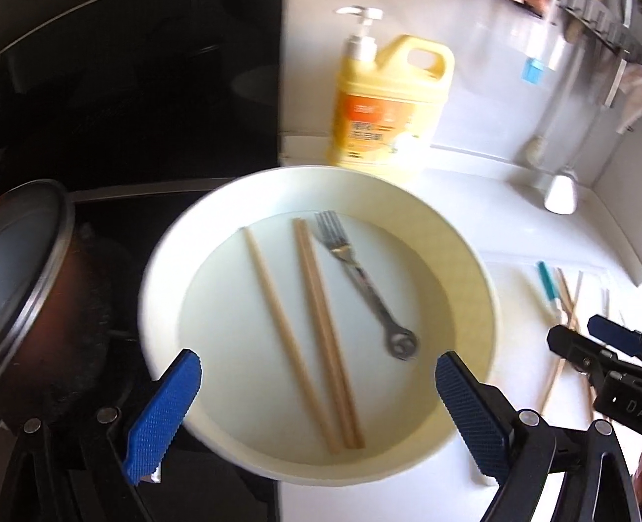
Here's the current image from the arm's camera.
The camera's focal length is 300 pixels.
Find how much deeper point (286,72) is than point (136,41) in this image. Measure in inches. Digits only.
5.4
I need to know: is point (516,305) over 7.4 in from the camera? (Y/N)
Y.
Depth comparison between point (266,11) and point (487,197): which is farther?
point (487,197)
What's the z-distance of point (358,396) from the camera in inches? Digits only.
8.9
